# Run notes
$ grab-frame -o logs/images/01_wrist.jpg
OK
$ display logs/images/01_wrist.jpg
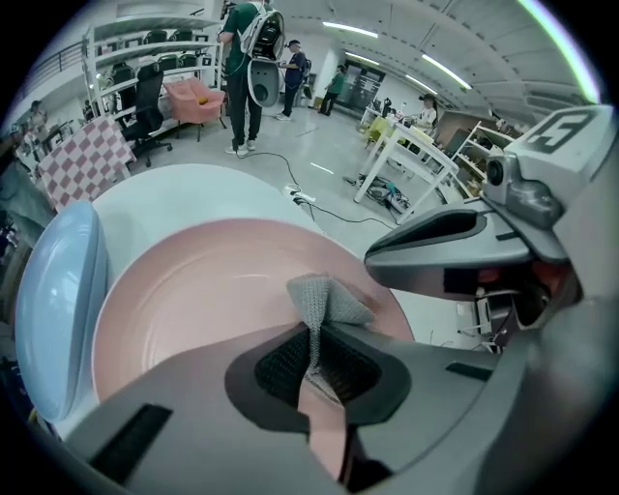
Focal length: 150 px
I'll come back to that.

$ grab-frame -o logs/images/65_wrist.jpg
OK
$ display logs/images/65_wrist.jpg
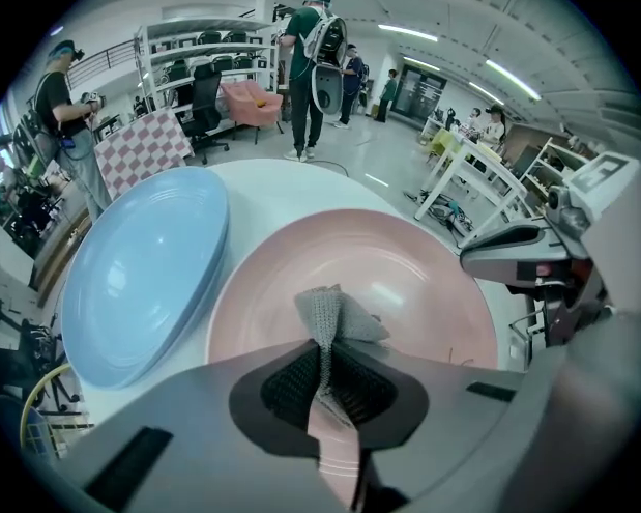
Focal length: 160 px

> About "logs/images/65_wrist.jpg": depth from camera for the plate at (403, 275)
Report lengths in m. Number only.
0.16
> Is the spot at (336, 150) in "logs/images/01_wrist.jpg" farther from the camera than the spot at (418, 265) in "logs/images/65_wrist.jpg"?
yes
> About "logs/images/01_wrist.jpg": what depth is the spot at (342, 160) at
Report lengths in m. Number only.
1.83
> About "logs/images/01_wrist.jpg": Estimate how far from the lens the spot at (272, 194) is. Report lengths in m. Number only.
0.19
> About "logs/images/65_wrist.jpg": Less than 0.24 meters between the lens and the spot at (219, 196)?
yes
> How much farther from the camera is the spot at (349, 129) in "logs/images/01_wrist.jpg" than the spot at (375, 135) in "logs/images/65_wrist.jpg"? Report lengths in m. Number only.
0.55
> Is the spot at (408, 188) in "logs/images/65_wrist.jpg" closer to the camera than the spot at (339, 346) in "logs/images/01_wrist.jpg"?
no
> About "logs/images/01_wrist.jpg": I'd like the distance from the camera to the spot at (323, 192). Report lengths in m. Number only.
1.32
